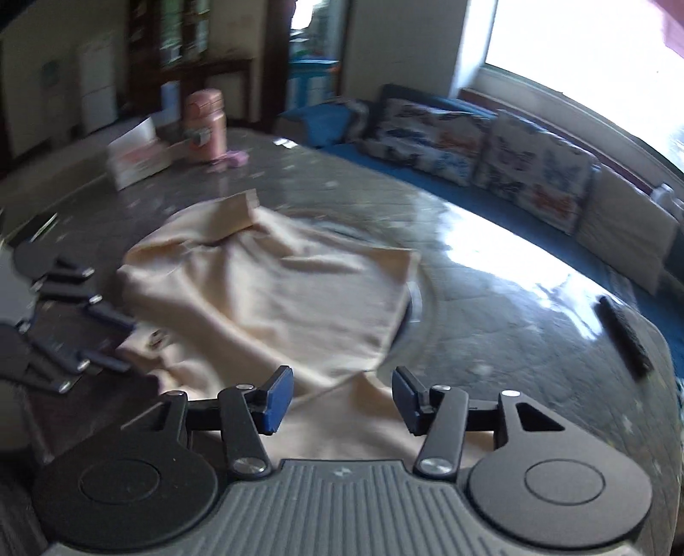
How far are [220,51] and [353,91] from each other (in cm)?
157.6

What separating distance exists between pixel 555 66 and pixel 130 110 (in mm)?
5132

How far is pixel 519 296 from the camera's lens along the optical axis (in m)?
0.386

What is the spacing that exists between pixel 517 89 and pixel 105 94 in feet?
15.778

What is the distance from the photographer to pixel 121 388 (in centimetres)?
22.6

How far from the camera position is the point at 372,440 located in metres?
0.234

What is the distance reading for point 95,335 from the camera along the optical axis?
258mm

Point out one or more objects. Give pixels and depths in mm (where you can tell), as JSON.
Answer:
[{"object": "pink bottle", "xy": [205, 124], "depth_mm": 523}, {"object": "sleeve", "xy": [364, 428], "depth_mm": 240}, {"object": "black remote", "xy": [624, 338]}, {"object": "white box", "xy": [137, 149], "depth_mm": 481}]

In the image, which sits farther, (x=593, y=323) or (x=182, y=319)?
(x=593, y=323)

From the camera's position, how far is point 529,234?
4.111 ft

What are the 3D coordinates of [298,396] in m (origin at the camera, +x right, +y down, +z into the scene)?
(-0.035, 0.078, 0.237)

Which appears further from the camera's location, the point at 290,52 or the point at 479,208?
the point at 290,52

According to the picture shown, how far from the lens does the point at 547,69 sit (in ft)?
5.235

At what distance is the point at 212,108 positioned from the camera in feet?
1.706

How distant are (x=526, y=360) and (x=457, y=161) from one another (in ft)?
4.867

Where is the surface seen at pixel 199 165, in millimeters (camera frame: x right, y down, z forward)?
(-291, -264, 559)

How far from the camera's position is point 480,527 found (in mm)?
38

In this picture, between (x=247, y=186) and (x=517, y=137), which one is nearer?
(x=247, y=186)
